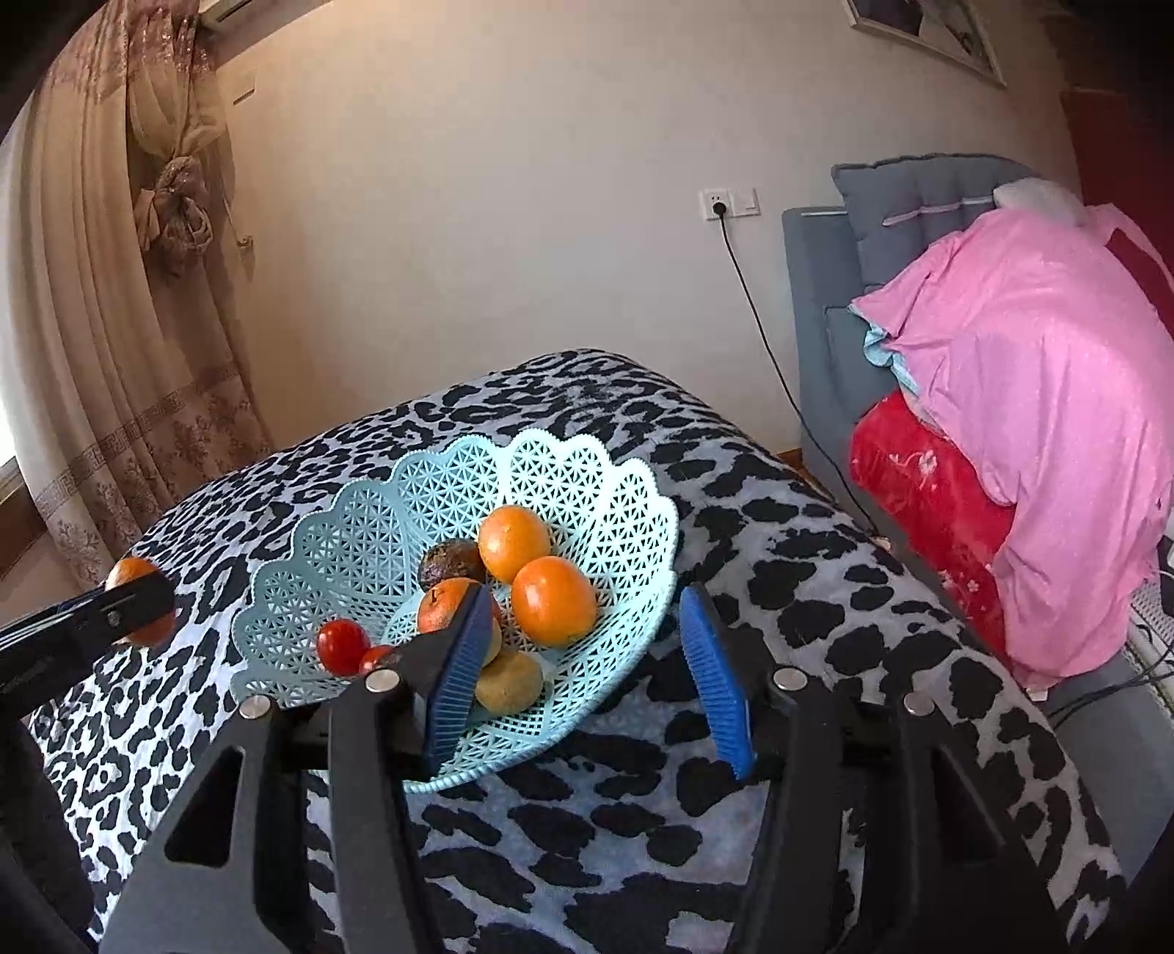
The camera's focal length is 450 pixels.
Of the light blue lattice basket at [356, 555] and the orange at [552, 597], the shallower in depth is the orange.
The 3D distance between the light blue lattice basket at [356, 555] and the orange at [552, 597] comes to 5 inches.
